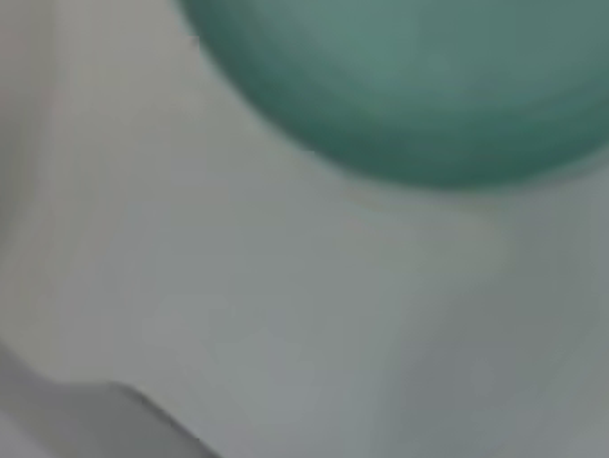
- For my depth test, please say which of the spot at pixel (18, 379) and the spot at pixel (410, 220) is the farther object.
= spot at pixel (18, 379)
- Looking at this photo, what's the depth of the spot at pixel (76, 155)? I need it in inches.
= 17.8
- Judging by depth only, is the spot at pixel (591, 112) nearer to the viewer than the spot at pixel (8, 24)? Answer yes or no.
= Yes.
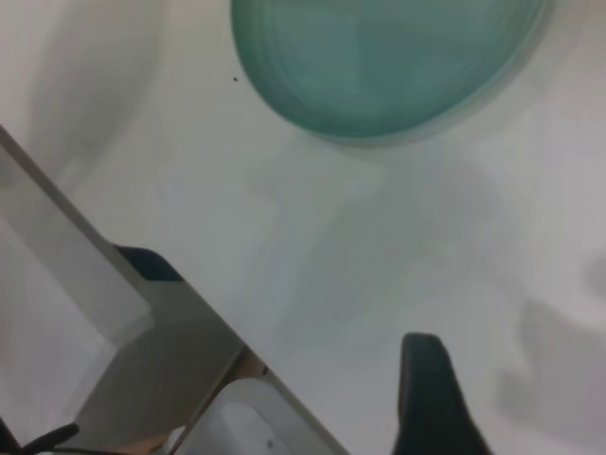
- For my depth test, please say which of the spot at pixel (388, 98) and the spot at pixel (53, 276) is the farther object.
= spot at pixel (53, 276)
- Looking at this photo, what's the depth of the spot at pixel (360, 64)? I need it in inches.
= 13.8
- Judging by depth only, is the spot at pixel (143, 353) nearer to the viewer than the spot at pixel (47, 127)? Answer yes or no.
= No.
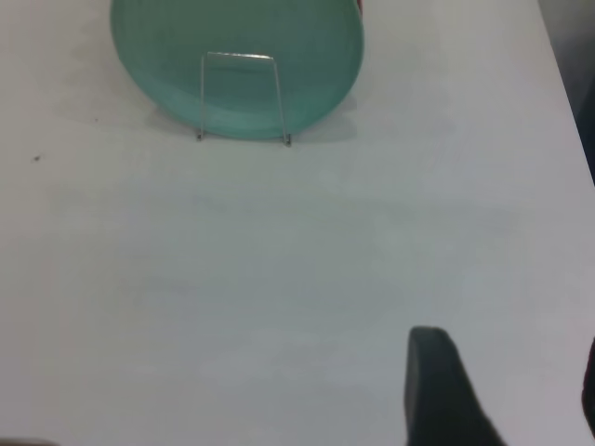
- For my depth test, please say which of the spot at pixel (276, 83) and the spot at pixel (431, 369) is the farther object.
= spot at pixel (276, 83)
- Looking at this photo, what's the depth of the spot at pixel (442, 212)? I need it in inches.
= 19.8
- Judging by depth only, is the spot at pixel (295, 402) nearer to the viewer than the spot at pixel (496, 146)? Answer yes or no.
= Yes.
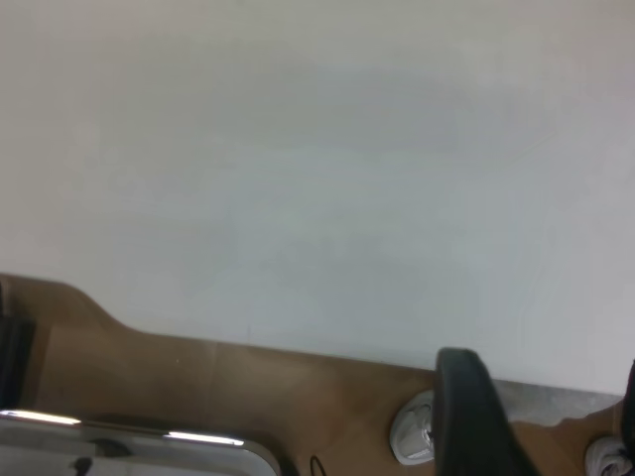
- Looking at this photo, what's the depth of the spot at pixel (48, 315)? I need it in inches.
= 14.9
